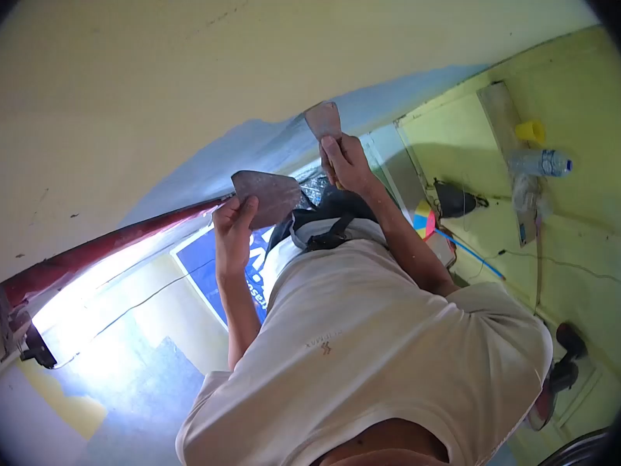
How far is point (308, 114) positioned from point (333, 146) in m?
0.066

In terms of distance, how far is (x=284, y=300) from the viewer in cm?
32.6

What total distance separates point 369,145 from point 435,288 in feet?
5.835

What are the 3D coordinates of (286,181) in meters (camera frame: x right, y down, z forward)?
(-0.038, -0.081, 0.371)

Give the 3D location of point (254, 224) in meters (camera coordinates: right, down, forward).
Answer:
(-0.092, -0.014, 0.385)

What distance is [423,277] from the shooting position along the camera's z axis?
1.308 ft

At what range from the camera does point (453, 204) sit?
1414 mm

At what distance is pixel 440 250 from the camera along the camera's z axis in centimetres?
188.4

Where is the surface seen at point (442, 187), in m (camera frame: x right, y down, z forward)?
(0.982, -0.334, 1.558)

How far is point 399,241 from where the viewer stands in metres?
0.401

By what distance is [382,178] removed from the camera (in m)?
1.977

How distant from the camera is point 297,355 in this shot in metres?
0.210

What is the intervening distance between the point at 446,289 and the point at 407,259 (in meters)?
0.105

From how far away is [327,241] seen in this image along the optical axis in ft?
1.442

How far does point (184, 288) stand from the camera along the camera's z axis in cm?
198.4
